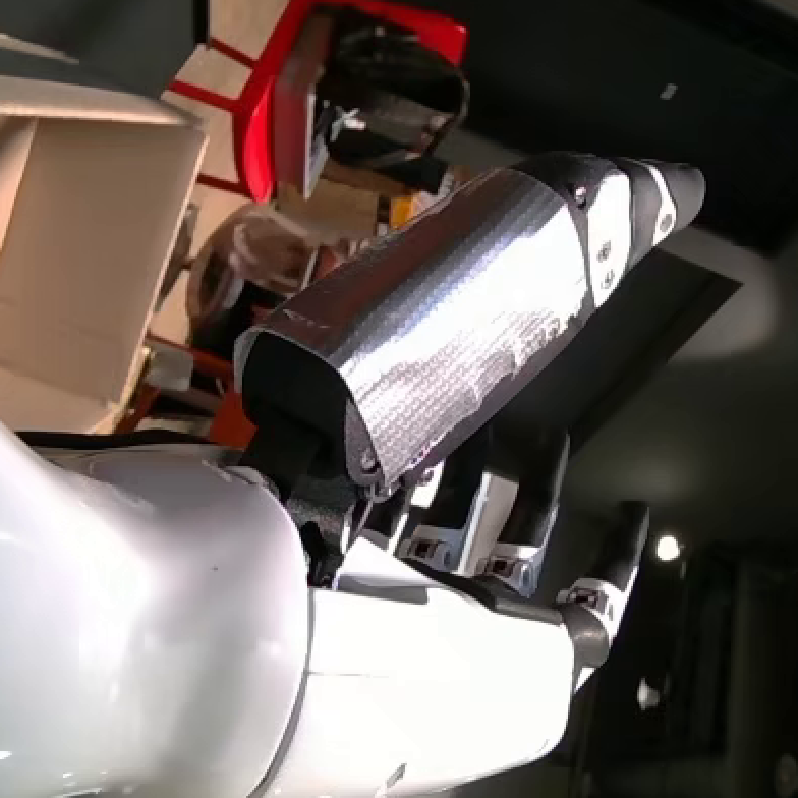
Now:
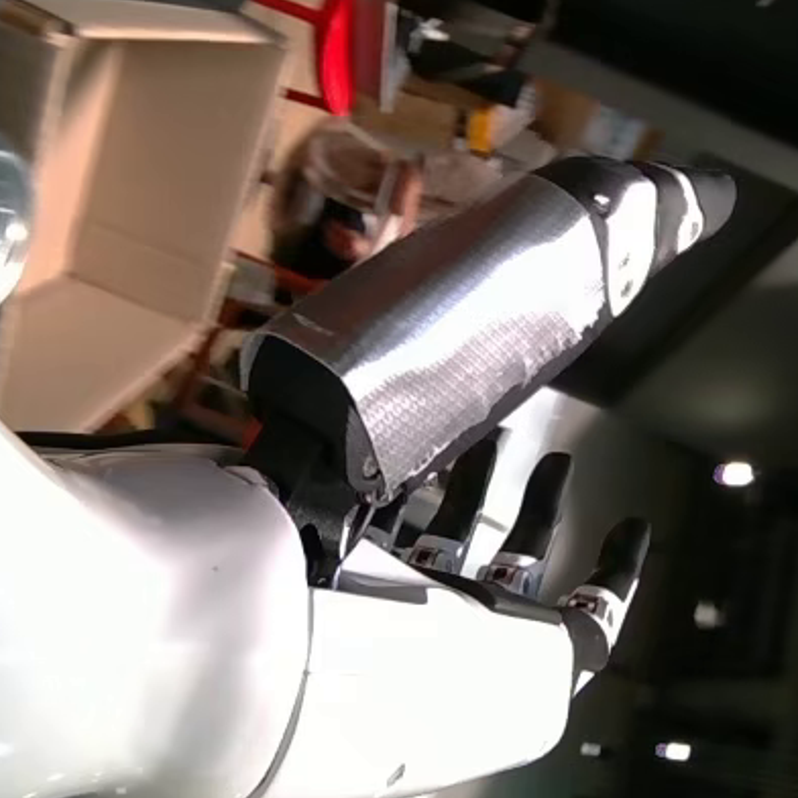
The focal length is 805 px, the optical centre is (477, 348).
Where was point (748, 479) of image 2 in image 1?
[680, 553]
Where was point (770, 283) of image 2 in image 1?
[687, 360]
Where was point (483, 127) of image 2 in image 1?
[406, 212]
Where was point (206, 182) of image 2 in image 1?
[122, 260]
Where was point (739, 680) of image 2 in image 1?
[681, 762]
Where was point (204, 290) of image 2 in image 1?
[123, 369]
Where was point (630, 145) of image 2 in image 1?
hidden
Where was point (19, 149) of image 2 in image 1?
out of view
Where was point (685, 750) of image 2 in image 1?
out of view
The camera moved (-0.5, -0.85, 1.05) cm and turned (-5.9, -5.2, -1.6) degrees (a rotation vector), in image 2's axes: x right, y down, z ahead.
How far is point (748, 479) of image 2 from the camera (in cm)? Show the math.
Same point in image 1: (680, 553)
Lens distortion: small
Corrected for the turn = (680, 553) rotated by (5.9, 5.2, 1.6) degrees = (750, 478)
Shift in x = 750 - 748 = 2 px, too small to triangulate
Depth ~ 547.1 cm
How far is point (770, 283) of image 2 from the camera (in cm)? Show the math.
Same point in image 1: (687, 360)
Lens distortion: small
Corrected for the turn = (687, 360) rotated by (5.9, 5.2, 1.6) degrees = (769, 283)
Shift in x = 769 - 770 = -1 px, too small to triangulate
Depth ~ 400.4 cm
